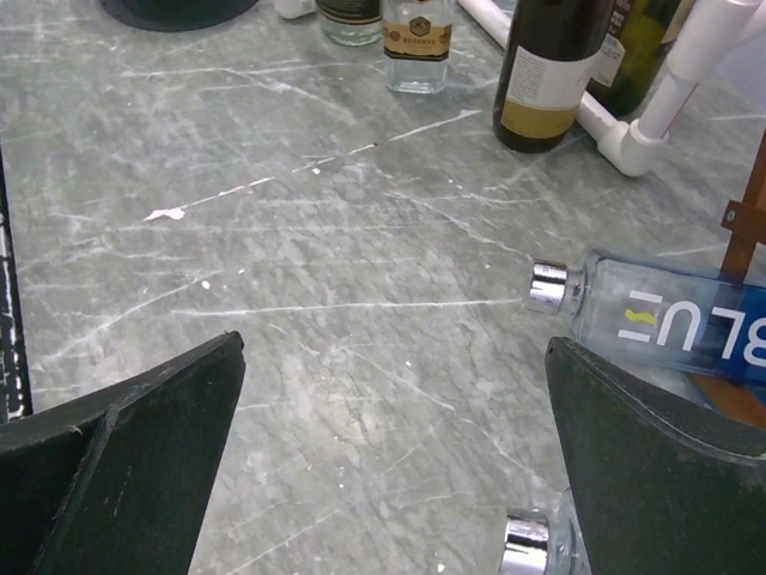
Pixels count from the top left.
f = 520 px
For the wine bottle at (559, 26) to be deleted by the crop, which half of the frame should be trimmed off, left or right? right
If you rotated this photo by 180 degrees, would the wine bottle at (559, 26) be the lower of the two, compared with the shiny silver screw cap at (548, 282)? yes
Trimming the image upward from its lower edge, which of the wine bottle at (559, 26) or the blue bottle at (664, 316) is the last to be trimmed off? the wine bottle
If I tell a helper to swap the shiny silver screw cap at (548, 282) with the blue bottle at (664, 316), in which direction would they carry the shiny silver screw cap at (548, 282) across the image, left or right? right
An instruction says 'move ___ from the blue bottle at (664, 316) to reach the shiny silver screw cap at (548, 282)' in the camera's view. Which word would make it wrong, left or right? right
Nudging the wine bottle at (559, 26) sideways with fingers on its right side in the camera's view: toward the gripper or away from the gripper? toward the gripper
